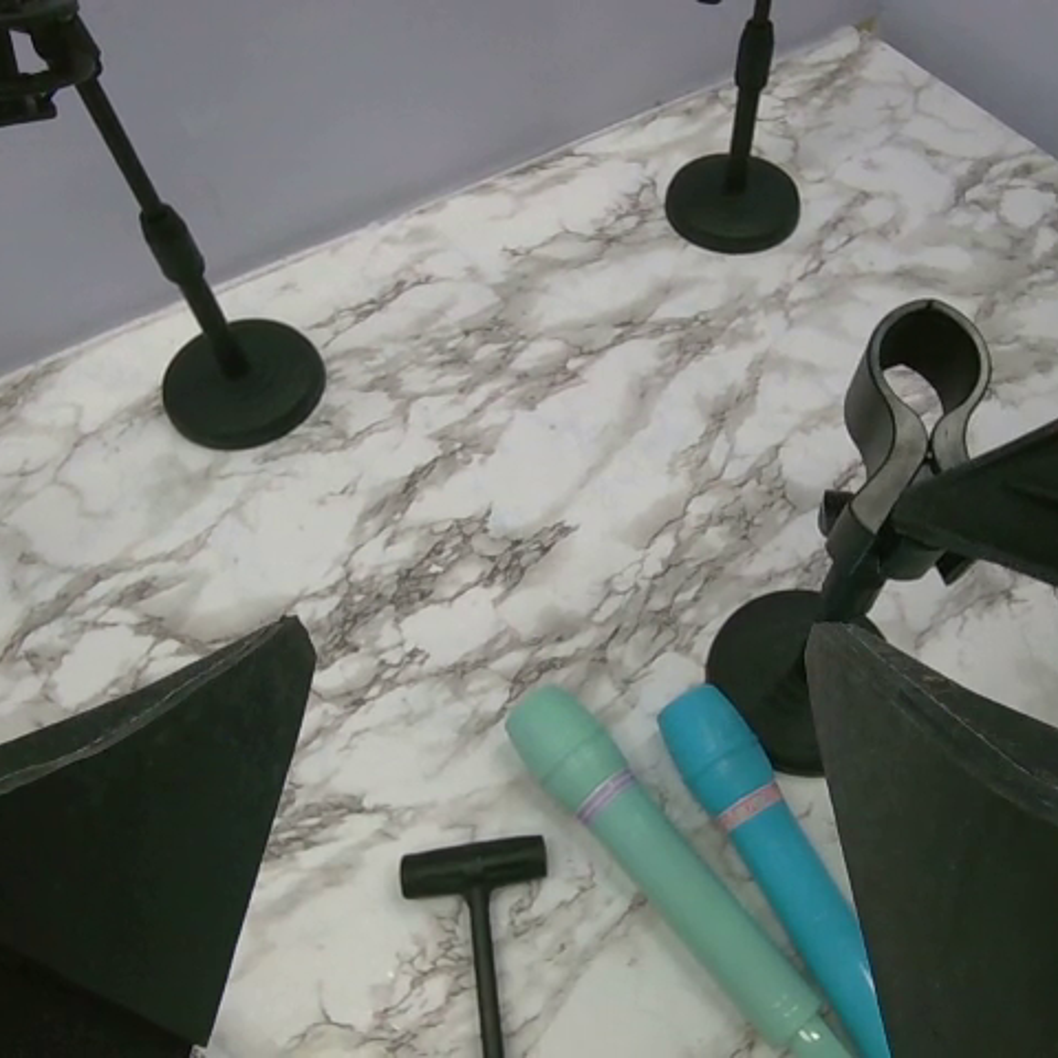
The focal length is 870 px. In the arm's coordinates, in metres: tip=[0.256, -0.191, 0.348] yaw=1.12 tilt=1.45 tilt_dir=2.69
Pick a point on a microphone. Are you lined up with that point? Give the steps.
Microphone: pixel (563, 743)
Going straight down, the gripper lands at: (586, 943)
Gap right in the picture ~ -0.012 m
Gap up in the picture ~ 0.086 m
Picture right, in the arm's axes = (cos(yaw), sin(yaw)) = (cos(1.12), sin(1.12)) = (0.436, 0.900)
Picture up, in the arm's axes = (-sin(yaw), cos(yaw)) = (-0.900, 0.436)
Move = gap right * picture right + gap up * picture up = -0.012 * (0.436, 0.900) + 0.086 * (-0.900, 0.436) = (-0.083, 0.027) m
Target = tip + move = (0.256, -0.191) + (-0.083, 0.027) = (0.173, -0.164) m
Distance to move = sqrt((-0.083)**2 + 0.027**2) = 0.087 m
Lined up (within 0.02 m)? 0.087 >= 0.02, so no
